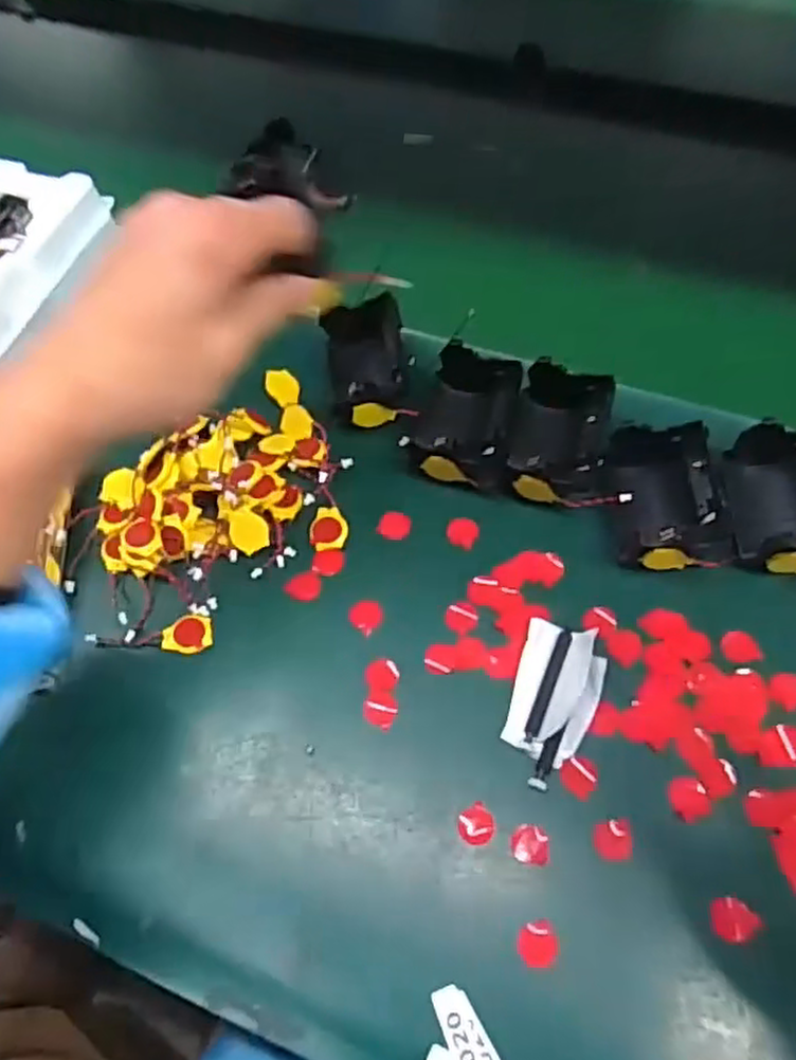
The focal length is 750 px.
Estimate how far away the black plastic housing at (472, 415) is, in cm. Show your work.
Edge pixels: (488, 357), (447, 485)
True size ≈ 7.4 cm
Size in pixels = √((488 − 447)² + (485 − 357)²) = 134 px
Depth = focal length × true size ÷ size in pixels = 750 × 7.4 ÷ 134 = 41.4 cm
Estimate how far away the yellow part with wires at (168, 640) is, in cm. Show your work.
Edge pixels: (87, 643), (210, 617)
True size ≈ 6.3 cm
Size in pixels = √((210 − 87)² + (643 − 617)²) = 126 px
Depth = focal length × true size ÷ size in pixels = 750 × 6.3 ÷ 126 = 37.5 cm
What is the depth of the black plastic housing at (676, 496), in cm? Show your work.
Edge pixels: (669, 427), (669, 571)
True size ≈ 7.3 cm
Size in pixels = 571 − 427 = 144 px
Depth = focal length × true size ÷ size in pixels = 750 × 7.3 ÷ 144 = 38.0 cm
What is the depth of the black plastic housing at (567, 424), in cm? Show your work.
Edge pixels: (561, 365), (538, 504)
True size ≈ 7.5 cm
Size in pixels = √((561 − 538)² + (504 − 365)²) = 141 px
Depth = focal length × true size ÷ size in pixels = 750 × 7.5 ÷ 141 = 39.9 cm
